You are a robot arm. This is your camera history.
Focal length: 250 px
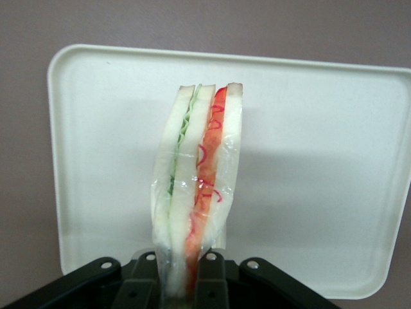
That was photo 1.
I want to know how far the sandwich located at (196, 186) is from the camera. 13.0 cm
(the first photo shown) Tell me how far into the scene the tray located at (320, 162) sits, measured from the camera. 27.0 cm
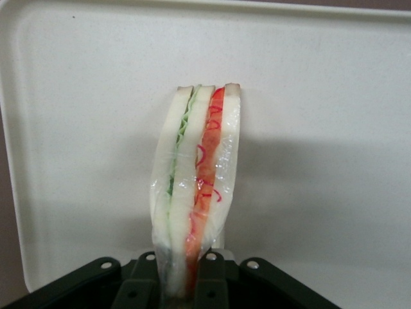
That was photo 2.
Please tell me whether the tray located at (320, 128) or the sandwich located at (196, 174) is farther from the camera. the tray
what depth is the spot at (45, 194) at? 21.3 cm
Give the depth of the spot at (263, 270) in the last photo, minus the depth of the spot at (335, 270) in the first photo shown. -19.4 cm
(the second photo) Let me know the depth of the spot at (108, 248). 22.4 cm
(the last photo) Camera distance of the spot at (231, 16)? 17.6 cm
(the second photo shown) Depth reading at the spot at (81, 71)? 18.8 cm
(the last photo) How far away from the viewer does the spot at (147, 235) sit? 22.0 cm
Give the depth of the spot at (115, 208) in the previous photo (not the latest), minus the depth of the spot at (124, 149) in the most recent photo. 7.4 cm
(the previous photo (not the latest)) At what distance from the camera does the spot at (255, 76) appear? 25.0 cm
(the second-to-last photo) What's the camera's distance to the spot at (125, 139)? 26.0 cm
